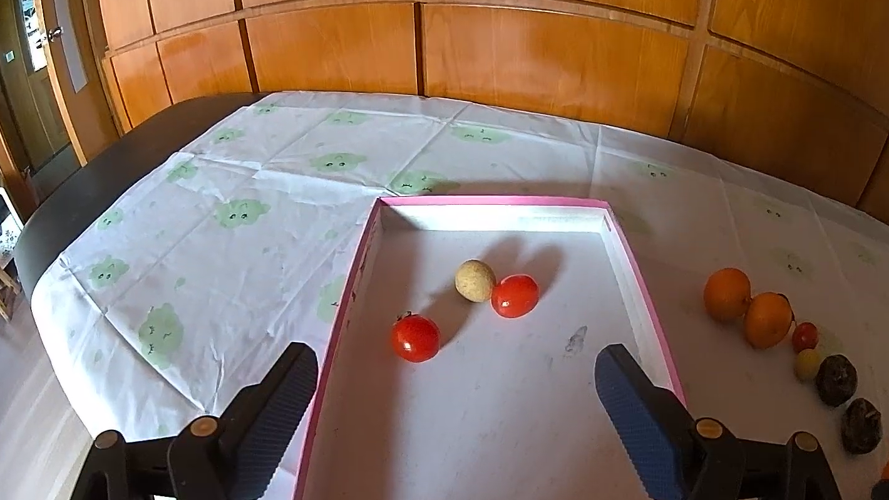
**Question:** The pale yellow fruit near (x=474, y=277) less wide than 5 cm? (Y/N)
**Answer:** Y.

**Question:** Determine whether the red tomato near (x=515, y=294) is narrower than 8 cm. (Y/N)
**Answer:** Y.

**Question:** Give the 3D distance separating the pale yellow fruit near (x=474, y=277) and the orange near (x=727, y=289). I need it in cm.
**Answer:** ~18.4 cm.

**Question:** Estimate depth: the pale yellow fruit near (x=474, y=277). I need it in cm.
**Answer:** ~24.2 cm.

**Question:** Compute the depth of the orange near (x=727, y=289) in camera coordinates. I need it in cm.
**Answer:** ~22.4 cm.

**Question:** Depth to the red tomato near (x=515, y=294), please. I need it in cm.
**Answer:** ~23.1 cm.

